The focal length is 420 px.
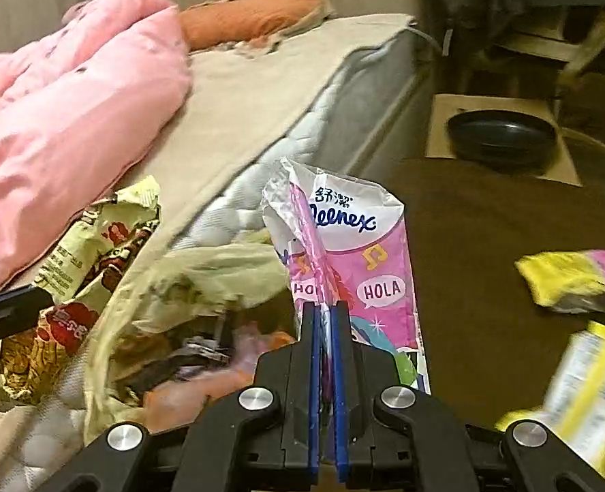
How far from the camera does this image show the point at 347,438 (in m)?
0.075

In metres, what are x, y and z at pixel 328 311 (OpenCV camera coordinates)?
(0.007, 0.018, 0.117)

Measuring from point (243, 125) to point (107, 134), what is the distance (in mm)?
206

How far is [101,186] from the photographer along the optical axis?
0.487 m

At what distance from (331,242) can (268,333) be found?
0.254m

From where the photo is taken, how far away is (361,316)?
0.460 feet

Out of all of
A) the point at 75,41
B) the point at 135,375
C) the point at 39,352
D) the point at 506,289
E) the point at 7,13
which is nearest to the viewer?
the point at 39,352

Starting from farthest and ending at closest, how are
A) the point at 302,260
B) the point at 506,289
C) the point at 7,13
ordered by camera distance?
the point at 7,13 > the point at 506,289 > the point at 302,260

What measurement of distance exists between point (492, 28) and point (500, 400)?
94.4 cm

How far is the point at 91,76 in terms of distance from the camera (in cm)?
51.9

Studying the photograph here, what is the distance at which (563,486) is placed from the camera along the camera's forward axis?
0.054 meters

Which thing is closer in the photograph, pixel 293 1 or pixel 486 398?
pixel 486 398

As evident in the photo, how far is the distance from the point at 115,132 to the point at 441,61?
124.9cm

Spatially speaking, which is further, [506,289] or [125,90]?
[125,90]

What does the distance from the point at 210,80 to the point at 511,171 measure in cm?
65.4

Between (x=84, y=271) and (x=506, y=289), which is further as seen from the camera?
(x=506, y=289)

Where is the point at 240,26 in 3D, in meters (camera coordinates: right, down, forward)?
(-0.176, -0.590, 1.023)

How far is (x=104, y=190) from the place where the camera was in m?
0.492

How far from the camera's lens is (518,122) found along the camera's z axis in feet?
2.756

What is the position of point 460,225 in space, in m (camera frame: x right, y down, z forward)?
(0.142, -0.017, 0.362)

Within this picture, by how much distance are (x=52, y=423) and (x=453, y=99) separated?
1.089 metres

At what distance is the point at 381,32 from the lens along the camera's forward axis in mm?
927

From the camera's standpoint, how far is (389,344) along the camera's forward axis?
0.137 metres
